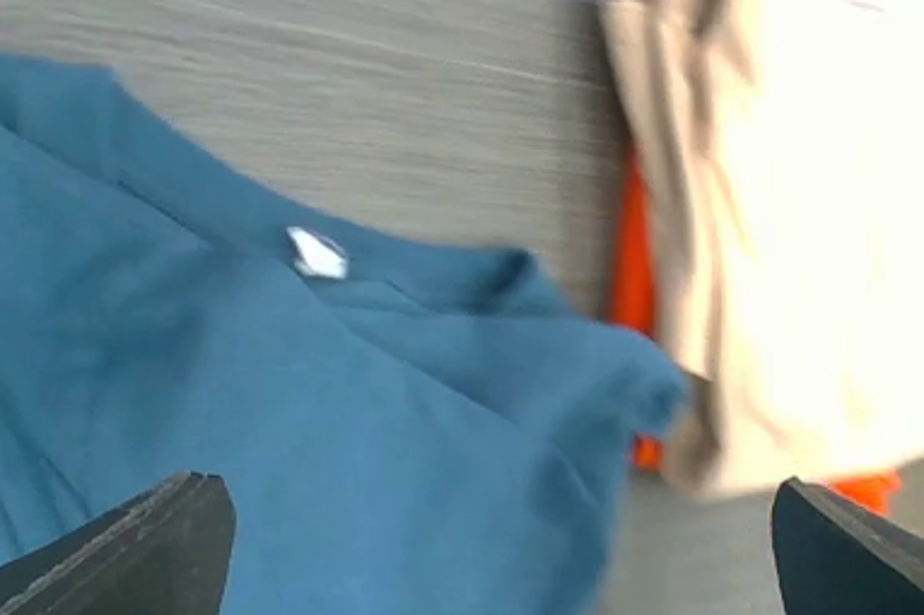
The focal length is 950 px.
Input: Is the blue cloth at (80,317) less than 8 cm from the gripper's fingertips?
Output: No.
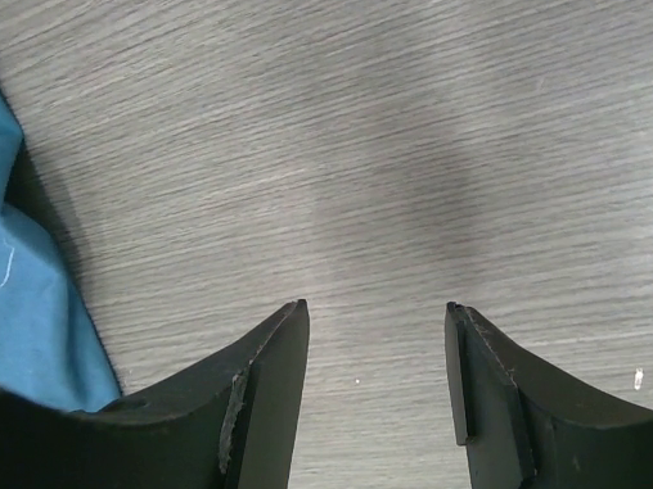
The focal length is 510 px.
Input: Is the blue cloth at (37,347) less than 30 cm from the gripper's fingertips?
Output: Yes.
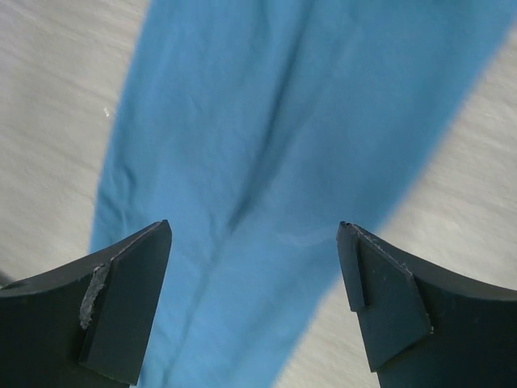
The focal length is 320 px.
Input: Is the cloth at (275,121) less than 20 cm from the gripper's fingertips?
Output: Yes.
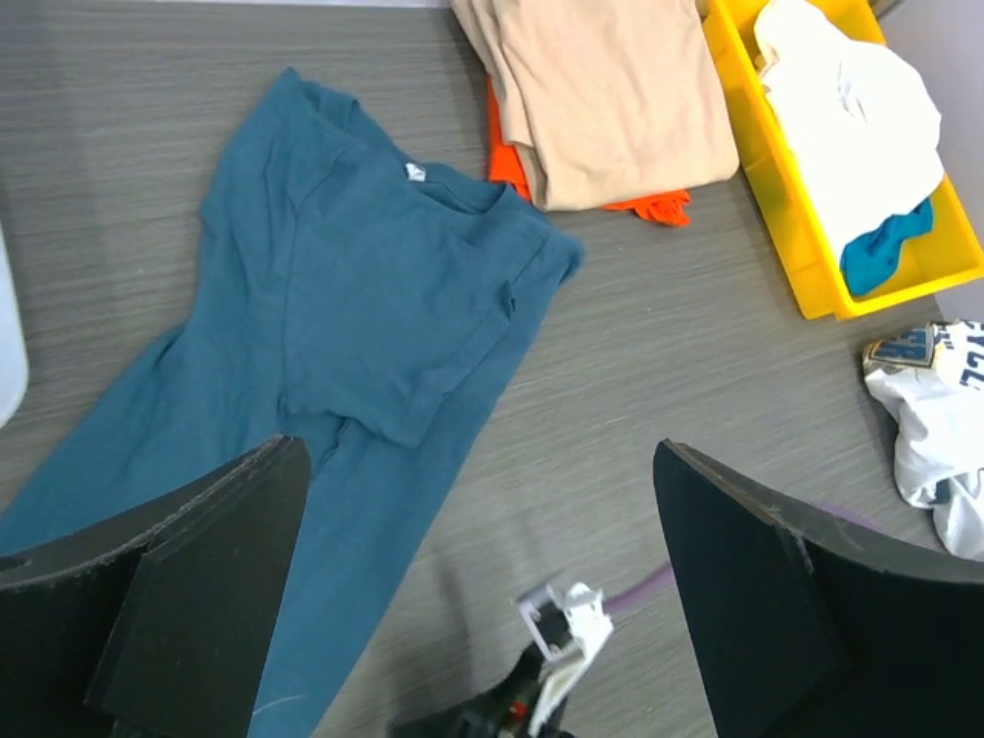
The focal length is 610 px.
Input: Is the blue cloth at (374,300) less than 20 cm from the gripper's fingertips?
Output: No.
